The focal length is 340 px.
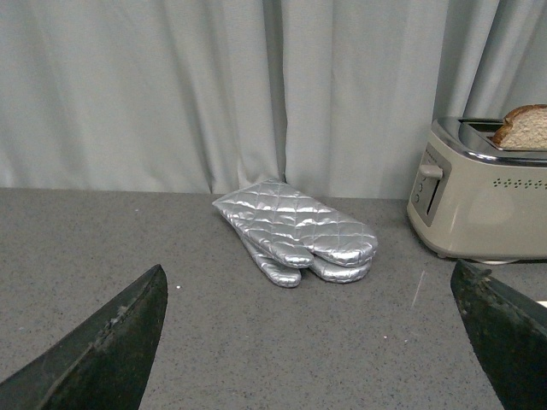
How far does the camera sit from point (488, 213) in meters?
0.477

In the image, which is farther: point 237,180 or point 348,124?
point 237,180

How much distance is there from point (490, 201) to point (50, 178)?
2.562 ft

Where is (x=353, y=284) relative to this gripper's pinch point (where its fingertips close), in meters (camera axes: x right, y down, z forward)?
(0.105, 0.089, 0.388)

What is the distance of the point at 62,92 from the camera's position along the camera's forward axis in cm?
59.1

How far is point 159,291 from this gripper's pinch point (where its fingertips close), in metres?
0.042

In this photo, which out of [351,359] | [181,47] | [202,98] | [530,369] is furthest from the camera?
[202,98]

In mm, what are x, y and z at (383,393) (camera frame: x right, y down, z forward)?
(115, 191, 353)

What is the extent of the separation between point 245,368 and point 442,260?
1.161ft

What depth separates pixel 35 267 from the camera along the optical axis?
0.497 meters

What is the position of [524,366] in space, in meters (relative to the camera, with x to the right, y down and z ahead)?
(0.055, 0.034, 0.074)

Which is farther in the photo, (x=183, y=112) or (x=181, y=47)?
(x=183, y=112)

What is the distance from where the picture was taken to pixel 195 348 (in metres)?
0.393

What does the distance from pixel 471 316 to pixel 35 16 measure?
27.34 inches

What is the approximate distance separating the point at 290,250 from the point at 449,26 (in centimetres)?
43.4

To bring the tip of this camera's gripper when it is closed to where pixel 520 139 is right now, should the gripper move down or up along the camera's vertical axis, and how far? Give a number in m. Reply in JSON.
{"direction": "up", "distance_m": 0.113}

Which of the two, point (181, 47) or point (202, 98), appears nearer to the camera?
point (181, 47)

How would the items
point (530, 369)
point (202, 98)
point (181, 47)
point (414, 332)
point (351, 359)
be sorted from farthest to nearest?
point (202, 98)
point (181, 47)
point (414, 332)
point (351, 359)
point (530, 369)

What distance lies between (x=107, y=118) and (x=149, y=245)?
255 millimetres

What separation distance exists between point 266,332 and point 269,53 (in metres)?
0.433

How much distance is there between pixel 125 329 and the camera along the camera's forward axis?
0.074 metres

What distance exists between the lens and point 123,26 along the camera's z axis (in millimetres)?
532

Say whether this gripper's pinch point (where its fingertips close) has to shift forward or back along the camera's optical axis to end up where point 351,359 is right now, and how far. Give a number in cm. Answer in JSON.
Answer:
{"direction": "forward", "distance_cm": 28.3}

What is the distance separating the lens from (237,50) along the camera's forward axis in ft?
1.754

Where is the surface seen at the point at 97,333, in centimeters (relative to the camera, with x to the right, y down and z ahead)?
(-3.6, 2.5, 6.9)

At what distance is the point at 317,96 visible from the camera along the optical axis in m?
0.575

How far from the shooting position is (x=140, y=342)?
8.1cm
